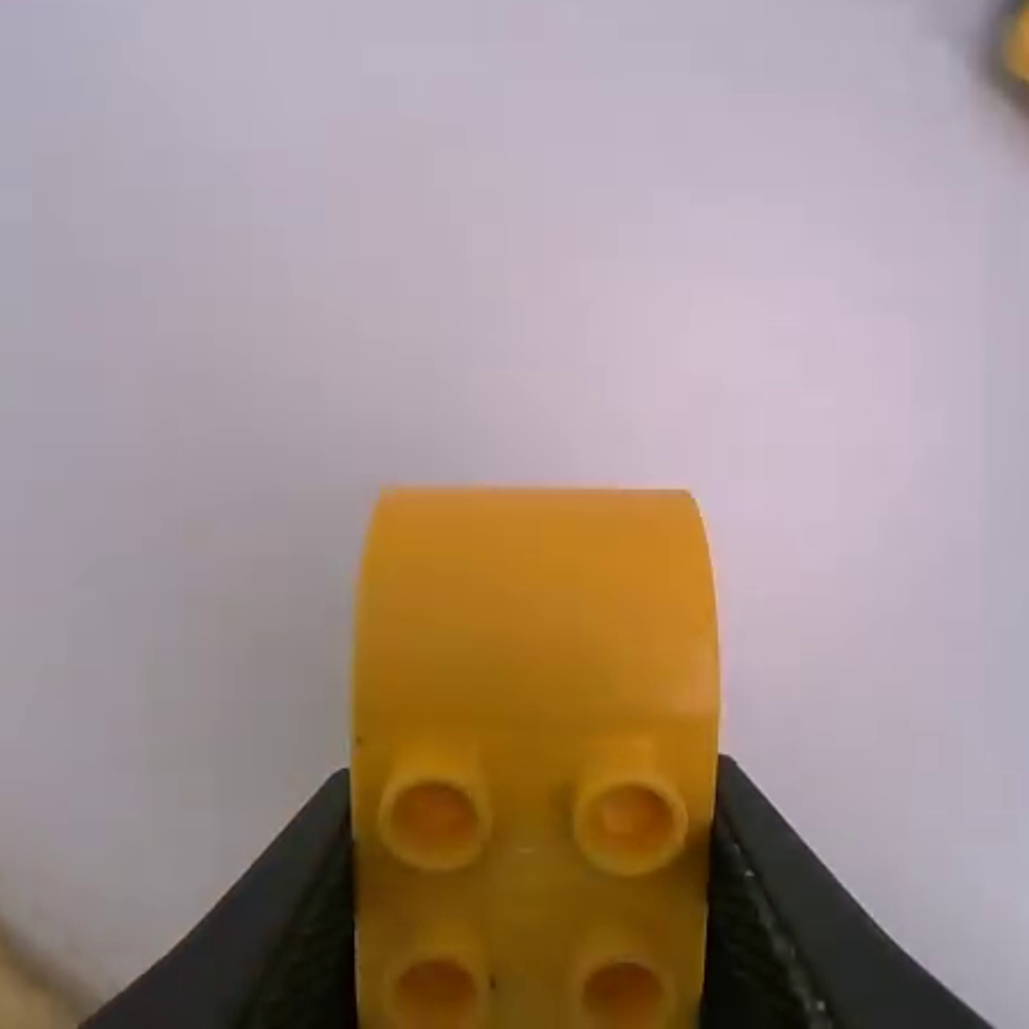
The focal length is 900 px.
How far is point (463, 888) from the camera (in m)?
0.077
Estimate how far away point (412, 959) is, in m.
0.075
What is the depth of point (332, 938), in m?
0.072
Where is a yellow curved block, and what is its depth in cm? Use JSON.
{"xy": [540, 687], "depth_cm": 7.6}
